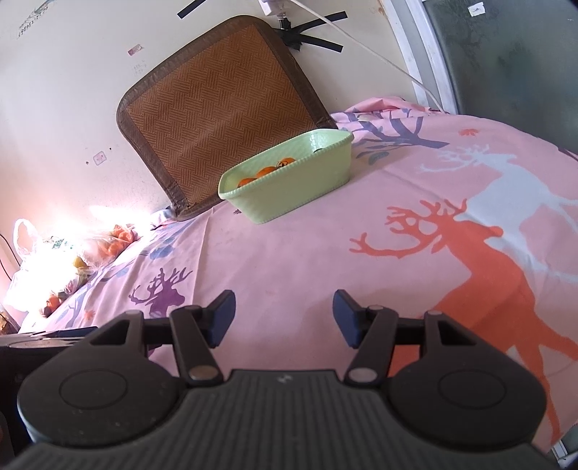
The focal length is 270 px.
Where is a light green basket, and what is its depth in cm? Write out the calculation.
Location: (322, 152)
Endpoints: (231, 202), (351, 146)
Apparent size = sqrt((351 - 231)**2 + (202 - 146)**2) = 132 px
Physical size ~ 14.8 cm
Depth = focal length * physical size / apparent size = 270 * 14.8 / 132 = 30.3 cm
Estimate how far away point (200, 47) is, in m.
0.44
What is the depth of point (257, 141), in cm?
54.0
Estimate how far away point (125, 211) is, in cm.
58.3
